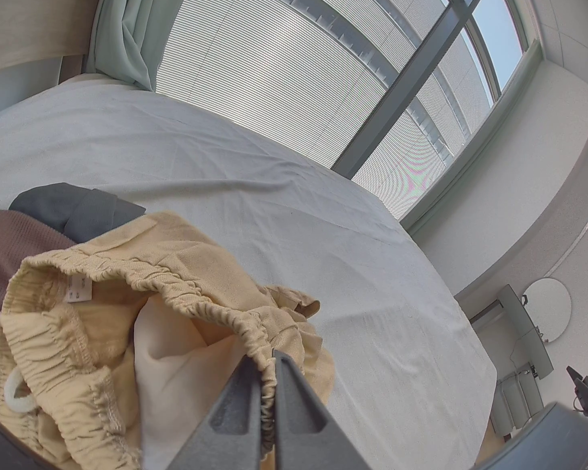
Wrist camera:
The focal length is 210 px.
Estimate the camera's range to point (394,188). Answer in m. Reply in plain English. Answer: Maybe 1.70m.
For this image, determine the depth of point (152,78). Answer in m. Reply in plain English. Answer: Around 0.63m.
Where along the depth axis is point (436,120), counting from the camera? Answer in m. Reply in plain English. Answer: I'd estimate 1.34m.
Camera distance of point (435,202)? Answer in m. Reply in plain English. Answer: Roughly 1.79m.
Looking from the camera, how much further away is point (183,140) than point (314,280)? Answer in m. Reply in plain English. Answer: 0.10m, approximately.
